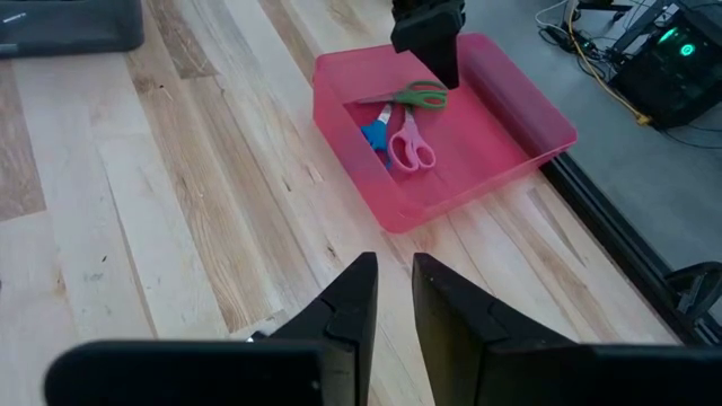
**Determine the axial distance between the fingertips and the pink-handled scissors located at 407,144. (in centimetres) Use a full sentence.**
In the gripper's forward direction, the gap from the tips to the pink-handled scissors located at 407,144 measures 30.8 centimetres.

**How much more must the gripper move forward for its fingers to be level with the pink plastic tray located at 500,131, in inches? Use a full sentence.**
Depth-wise, along the approach, the pink plastic tray located at 500,131 lies in front of the fingers by 15.3 inches.

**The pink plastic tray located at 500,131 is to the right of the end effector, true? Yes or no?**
yes

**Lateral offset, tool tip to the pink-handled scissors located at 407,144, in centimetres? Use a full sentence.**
The horizontal offset in the image from the tool tip to the pink-handled scissors located at 407,144 is 4.0 centimetres to the right.

